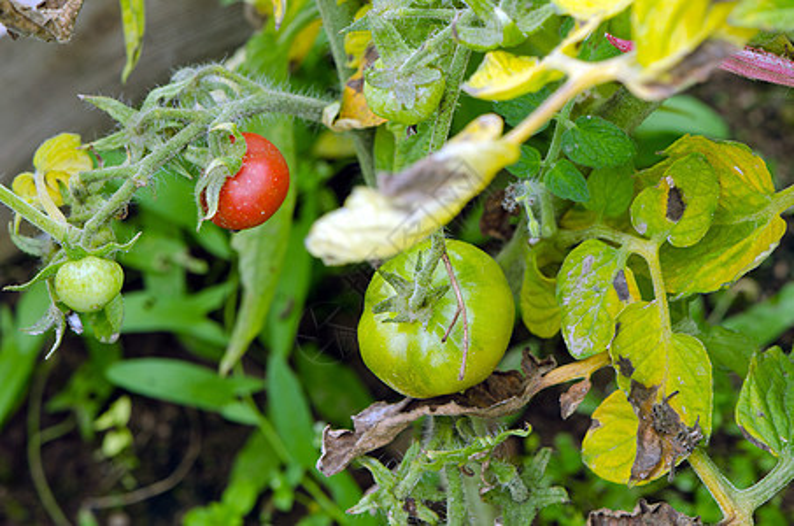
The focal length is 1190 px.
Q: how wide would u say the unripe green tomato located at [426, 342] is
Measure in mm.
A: 51 millimeters
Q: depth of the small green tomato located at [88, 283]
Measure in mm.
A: 341 millimeters
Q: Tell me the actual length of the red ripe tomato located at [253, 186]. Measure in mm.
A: 29 millimeters
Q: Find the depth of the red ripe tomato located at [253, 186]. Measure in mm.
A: 375 millimeters
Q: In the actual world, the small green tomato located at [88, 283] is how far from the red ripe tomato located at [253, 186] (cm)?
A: 6.3 centimeters
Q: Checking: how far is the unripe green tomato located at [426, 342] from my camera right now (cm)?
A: 36.8 centimeters
